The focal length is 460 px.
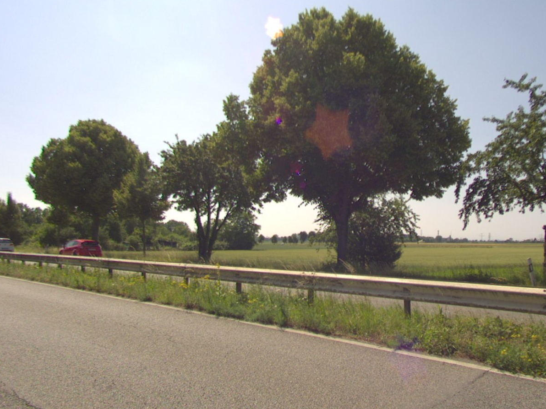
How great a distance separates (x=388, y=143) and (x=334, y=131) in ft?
8.79

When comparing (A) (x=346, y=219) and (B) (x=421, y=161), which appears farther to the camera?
(A) (x=346, y=219)

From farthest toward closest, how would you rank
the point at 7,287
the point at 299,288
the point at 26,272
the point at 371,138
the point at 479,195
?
the point at 371,138, the point at 479,195, the point at 26,272, the point at 7,287, the point at 299,288

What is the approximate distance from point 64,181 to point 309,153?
36767mm

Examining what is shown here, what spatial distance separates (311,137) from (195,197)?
17.0 metres

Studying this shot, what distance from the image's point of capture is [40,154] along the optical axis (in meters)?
52.0

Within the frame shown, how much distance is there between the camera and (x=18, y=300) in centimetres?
1083

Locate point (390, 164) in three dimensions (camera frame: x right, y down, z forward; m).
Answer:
(6.68, -2.22, 25.51)

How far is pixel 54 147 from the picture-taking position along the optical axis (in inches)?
2061

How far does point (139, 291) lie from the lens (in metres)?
10.5

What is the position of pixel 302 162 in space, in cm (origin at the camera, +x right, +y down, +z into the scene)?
(155, -209, 2358)

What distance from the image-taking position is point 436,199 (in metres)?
26.7

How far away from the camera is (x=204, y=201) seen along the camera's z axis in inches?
1401

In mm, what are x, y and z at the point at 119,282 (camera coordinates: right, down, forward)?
(-3997, 1996, 12335)

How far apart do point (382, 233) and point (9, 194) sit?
70243mm

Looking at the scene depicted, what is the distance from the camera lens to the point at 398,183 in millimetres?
22410

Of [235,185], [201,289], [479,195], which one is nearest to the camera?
[201,289]

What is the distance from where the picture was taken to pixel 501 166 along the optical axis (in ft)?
54.8

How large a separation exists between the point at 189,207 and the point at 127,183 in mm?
14062

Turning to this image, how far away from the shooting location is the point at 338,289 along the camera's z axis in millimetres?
7468

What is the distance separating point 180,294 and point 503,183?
44.3 feet

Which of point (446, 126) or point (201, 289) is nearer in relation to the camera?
point (201, 289)

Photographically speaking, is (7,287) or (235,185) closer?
(7,287)
